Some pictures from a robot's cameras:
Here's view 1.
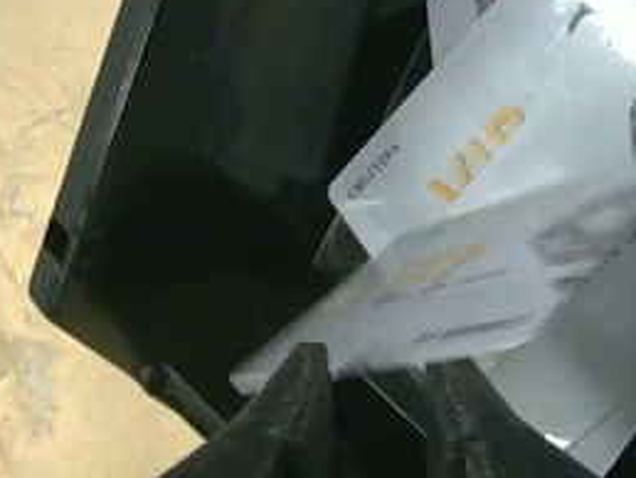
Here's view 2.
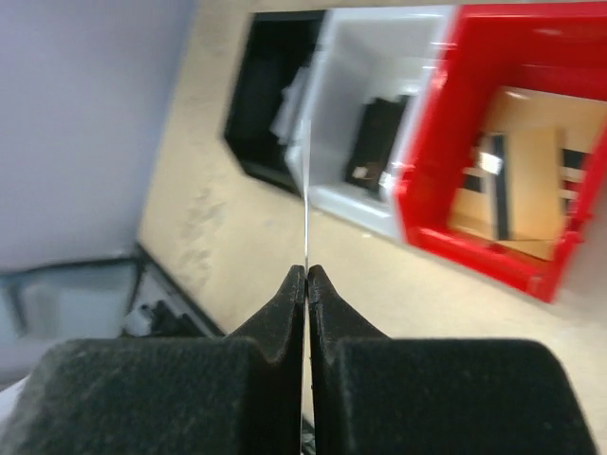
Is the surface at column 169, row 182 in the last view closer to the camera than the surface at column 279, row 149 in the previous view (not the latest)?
Nope

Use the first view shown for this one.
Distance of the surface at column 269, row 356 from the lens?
Roughly 0.232 m

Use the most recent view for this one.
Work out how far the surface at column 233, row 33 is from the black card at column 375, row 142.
Roughly 0.328 m

